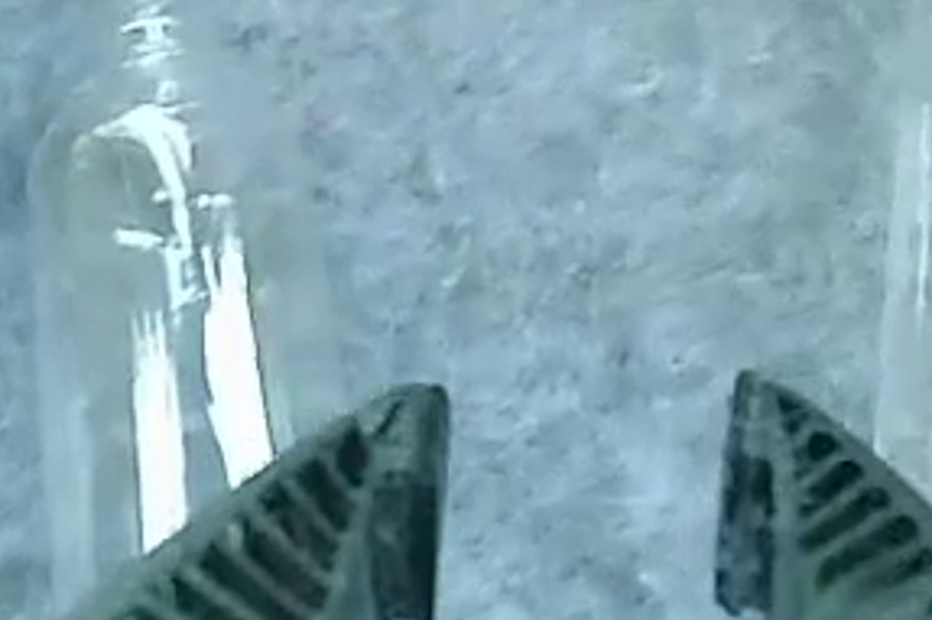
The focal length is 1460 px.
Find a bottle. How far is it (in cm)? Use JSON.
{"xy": [183, 310], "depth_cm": 23.6}
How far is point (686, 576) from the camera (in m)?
0.214
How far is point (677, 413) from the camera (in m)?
0.224
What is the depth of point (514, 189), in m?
0.240
